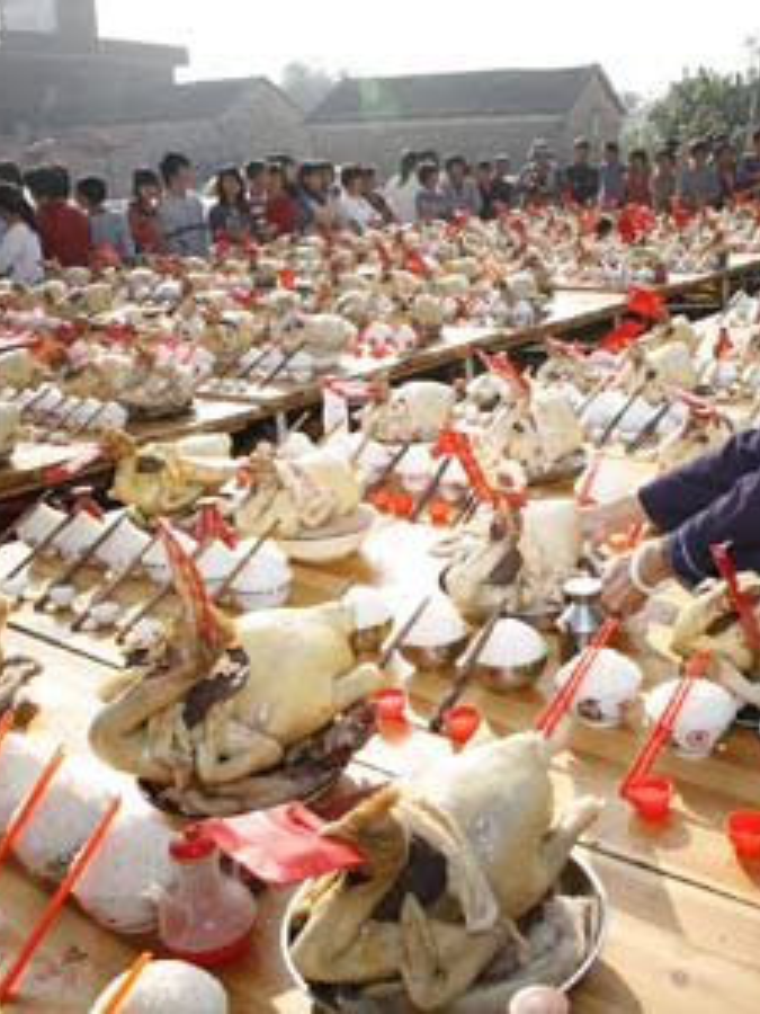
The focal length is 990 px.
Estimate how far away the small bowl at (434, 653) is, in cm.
287.7
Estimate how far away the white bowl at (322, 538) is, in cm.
361.9
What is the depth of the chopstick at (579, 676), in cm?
252.2
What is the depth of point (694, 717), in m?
2.418
